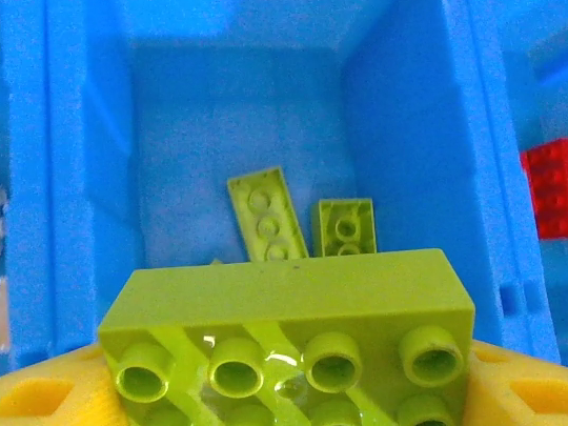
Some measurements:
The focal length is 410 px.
Input: If I'm looking through this camera, how far away is the spot at x=66, y=336 (cm)?
Output: around 11.5 cm
Input: If I'm looking through this camera, how far away is the spot at x=17, y=290 (cm)?
Output: around 11.4 cm
Input: If I'm looking through this camera, how far away is the spot at x=484, y=397 (cm)?
Output: around 6.9 cm
Input: If I'm looking through this camera, how far away is the spot at x=406, y=189 (cm)?
Output: around 20.1 cm
Input: If I'm looking through this camera, how far away is the red brick at x=558, y=187 (cm)?
Output: around 26.0 cm
Input: If I'm looking through this camera, how far away is the spot at x=68, y=171 (cm)?
Output: around 12.2 cm
Input: What is the direct line distance between the red brick at x=558, y=187 and the spot at x=403, y=222 (cm)?
Output: around 13.0 cm
